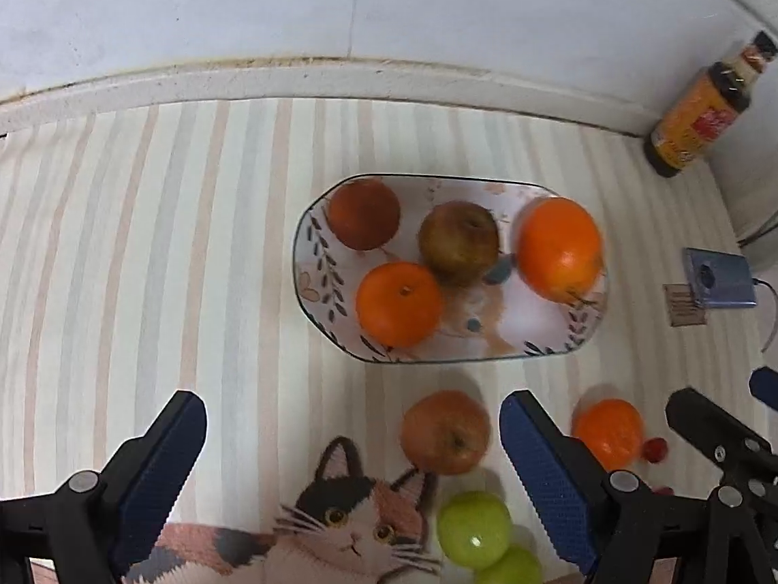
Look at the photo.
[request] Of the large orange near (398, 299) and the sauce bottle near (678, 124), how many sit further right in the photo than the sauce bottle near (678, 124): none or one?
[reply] none
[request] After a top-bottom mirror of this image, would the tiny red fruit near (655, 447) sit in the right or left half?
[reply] right
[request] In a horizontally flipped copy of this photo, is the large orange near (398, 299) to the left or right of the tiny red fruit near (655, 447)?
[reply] right
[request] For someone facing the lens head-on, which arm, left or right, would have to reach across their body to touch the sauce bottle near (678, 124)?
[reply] right
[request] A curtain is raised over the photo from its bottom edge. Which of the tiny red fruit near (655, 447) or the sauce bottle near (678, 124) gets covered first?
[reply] the tiny red fruit
